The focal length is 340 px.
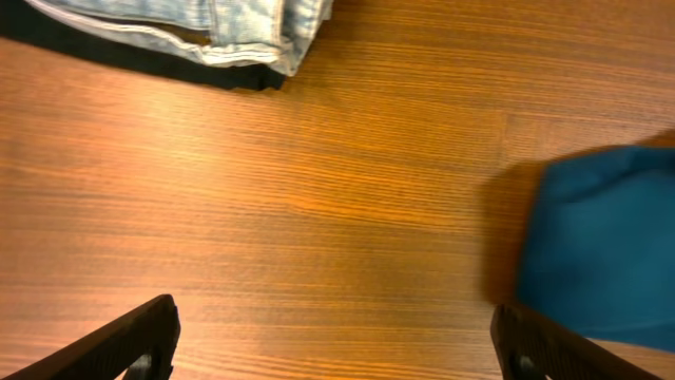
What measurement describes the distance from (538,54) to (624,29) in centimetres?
7.4

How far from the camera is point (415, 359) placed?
289 millimetres

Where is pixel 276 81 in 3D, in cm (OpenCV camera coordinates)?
(-4.2, -7.5, 23.5)

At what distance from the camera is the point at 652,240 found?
0.820ft

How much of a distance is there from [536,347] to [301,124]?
216 millimetres

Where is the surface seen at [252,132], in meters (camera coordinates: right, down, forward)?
(-0.065, -0.044, 0.259)

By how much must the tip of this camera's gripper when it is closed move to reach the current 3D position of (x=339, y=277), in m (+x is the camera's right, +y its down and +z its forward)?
(0.002, 0.035, 0.181)

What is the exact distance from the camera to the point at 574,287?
260mm

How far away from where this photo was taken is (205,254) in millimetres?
266

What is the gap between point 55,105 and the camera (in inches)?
9.69

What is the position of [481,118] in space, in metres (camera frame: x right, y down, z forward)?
(0.113, -0.057, 0.270)

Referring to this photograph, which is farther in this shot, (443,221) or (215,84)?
(443,221)

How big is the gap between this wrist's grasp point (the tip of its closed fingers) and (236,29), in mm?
151

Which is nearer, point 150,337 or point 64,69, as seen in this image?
point 150,337

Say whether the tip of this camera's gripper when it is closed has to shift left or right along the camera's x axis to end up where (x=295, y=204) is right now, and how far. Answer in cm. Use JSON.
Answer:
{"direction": "left", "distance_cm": 3.2}

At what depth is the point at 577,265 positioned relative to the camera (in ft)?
0.850

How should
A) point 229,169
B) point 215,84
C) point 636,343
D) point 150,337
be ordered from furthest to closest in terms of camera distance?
point 636,343 > point 229,169 > point 215,84 > point 150,337

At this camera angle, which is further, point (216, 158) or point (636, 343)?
point (636, 343)

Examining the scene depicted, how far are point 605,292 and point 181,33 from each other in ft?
1.105

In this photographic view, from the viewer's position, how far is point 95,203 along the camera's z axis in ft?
0.839

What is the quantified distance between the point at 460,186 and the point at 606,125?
0.133 m

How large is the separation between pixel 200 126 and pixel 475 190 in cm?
21.9

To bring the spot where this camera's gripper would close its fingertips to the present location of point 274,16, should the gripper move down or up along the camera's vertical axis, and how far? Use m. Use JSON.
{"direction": "up", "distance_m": 0.121}

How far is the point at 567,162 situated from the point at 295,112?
22.4 cm

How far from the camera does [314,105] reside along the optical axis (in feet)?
0.851

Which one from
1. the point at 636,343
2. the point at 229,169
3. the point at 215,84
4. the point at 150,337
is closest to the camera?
the point at 150,337

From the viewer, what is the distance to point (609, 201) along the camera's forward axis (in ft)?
0.845
